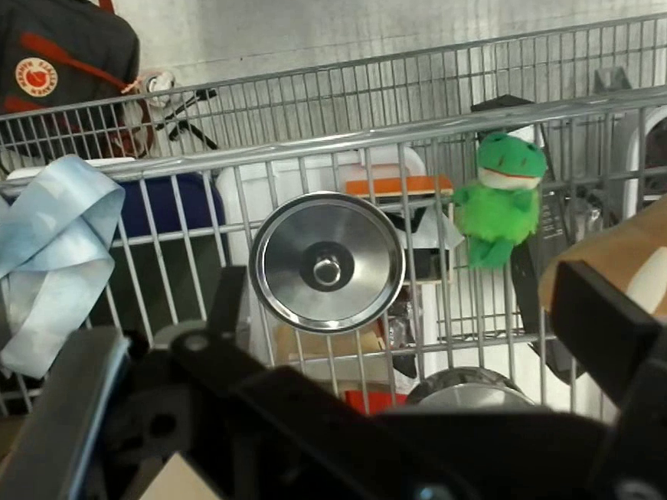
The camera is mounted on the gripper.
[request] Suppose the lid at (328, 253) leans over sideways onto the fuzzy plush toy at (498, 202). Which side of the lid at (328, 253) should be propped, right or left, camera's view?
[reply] right
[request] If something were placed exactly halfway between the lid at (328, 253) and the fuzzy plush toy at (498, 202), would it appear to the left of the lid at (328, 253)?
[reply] no
